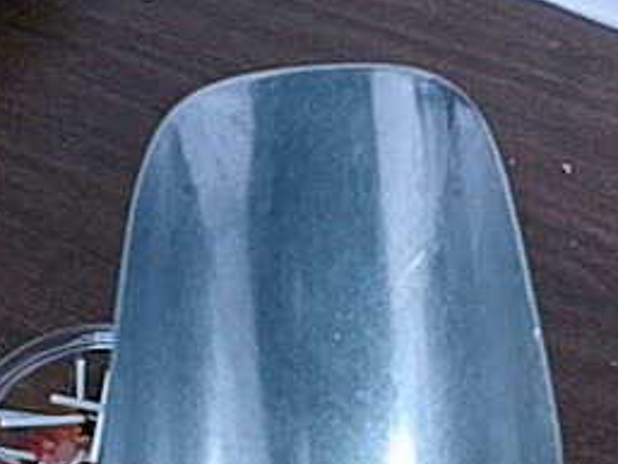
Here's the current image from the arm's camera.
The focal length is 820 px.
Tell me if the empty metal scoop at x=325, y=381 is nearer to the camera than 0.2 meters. yes
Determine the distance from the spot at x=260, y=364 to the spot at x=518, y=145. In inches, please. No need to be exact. I'd say 14 inches.
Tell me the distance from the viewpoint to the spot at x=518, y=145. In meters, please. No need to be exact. Maybe 0.44 meters.
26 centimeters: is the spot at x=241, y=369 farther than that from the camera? no
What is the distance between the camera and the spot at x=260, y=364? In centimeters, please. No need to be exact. Depth: 12 centimeters.
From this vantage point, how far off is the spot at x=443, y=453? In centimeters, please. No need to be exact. I'd estimate 12 centimeters.
